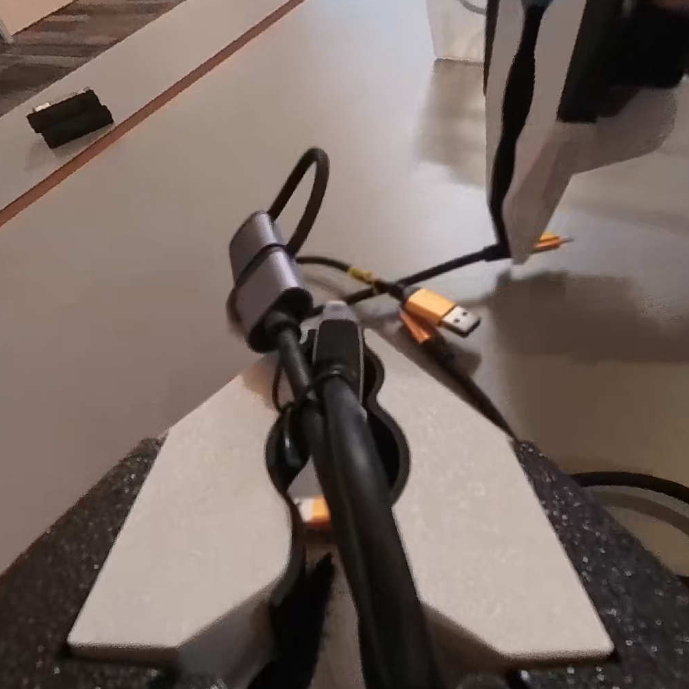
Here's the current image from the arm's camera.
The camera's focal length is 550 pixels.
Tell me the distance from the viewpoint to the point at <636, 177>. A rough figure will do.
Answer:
12 inches
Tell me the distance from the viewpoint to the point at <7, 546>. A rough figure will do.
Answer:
8 inches
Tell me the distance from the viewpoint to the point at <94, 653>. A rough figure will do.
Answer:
2 inches
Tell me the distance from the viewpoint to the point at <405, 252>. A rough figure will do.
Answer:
11 inches
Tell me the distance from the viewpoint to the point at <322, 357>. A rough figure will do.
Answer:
4 inches
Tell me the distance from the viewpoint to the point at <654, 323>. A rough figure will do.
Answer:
9 inches
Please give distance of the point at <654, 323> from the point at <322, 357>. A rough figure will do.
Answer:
7 inches
